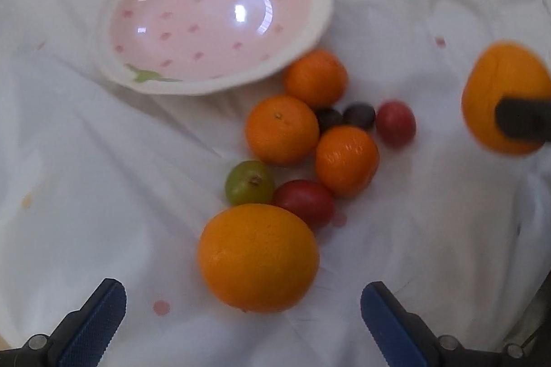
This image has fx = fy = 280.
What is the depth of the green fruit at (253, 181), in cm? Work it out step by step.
Real size: about 2.8 cm
Opposite edges: (224, 184), (274, 180)
Apparent size = sqrt((274 - 224)^2 + (184 - 180)^2) = 50 px
Depth = focal length * real size / apparent size = 280 * 2.8 / 50 = 15.7 cm
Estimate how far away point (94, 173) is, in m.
0.17
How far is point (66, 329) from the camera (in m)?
0.07
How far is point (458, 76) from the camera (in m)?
0.16
